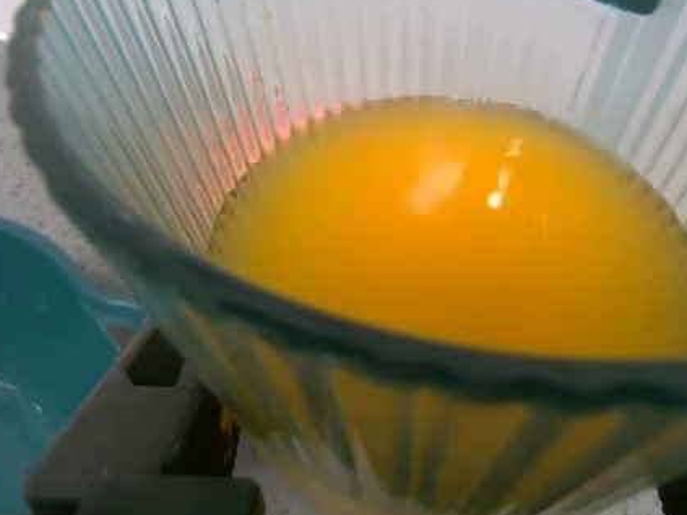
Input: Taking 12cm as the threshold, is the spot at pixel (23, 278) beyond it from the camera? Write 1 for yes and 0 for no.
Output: 1
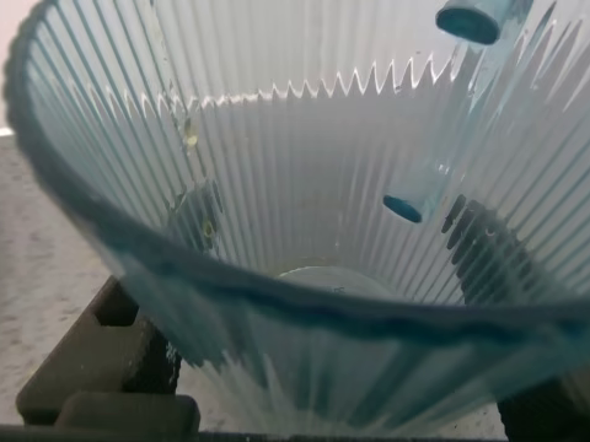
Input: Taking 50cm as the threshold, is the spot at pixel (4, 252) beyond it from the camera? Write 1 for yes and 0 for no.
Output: 0
